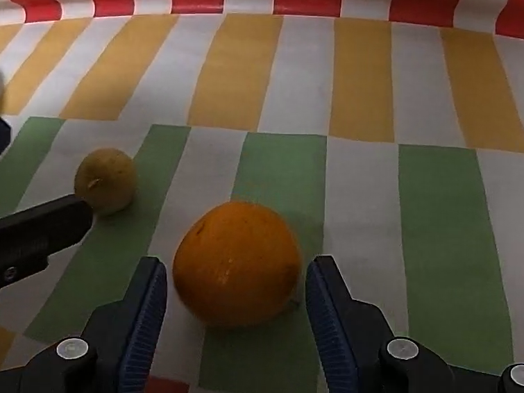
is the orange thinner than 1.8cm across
Nope

